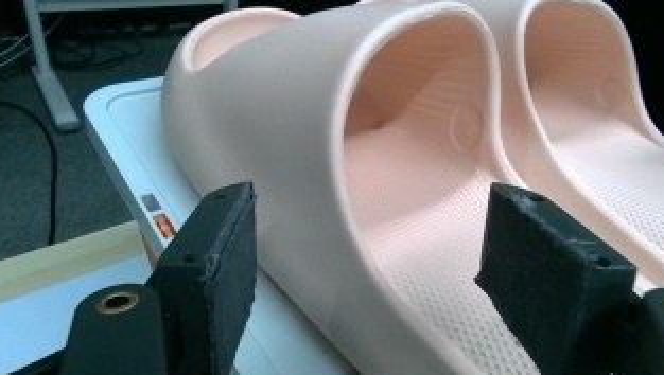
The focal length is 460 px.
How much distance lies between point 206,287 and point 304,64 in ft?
0.28

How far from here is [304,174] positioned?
12.8cm

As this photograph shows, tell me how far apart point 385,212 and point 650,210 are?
0.333 ft

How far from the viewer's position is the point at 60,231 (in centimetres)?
120.3

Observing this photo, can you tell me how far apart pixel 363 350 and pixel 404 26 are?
0.09m

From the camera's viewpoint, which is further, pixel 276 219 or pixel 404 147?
pixel 404 147

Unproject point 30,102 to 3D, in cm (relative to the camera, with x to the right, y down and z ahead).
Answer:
(-104.8, -29.5, 158.7)

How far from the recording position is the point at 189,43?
0.20 meters

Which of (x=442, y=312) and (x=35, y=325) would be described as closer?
(x=442, y=312)

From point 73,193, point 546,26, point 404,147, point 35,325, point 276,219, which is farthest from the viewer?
point 73,193

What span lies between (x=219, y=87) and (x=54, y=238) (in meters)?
1.24

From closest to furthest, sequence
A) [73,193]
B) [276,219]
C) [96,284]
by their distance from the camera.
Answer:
[276,219] → [96,284] → [73,193]

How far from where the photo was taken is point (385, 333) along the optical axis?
0.381 ft

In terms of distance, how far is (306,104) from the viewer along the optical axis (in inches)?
5.05

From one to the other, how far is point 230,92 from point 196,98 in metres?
0.02

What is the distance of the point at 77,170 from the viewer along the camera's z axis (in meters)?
1.39

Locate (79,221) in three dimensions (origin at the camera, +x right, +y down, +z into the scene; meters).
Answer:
(-0.685, 0.092, 1.243)

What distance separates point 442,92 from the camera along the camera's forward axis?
18.3 cm

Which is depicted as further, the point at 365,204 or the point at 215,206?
the point at 365,204

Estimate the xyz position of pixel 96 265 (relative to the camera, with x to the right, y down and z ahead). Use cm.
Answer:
(-18.5, 6.2, 35.9)

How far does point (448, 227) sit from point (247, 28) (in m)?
0.14

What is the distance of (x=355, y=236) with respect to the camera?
12.0 centimetres

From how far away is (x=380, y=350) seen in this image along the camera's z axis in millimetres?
118
